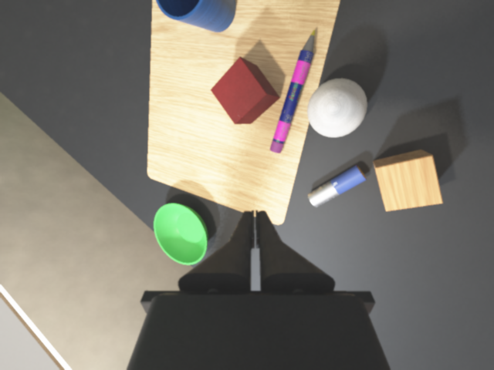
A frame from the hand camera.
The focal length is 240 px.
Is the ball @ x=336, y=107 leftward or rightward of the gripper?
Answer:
right
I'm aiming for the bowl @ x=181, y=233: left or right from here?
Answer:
left
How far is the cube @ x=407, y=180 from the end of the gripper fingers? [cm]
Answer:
17.7
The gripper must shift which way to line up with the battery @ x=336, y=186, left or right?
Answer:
right
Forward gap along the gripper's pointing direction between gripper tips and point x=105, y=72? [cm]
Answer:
35.1
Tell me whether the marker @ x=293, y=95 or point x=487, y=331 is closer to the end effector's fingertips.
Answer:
marker @ x=293, y=95
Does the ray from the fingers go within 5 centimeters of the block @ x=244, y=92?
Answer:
yes
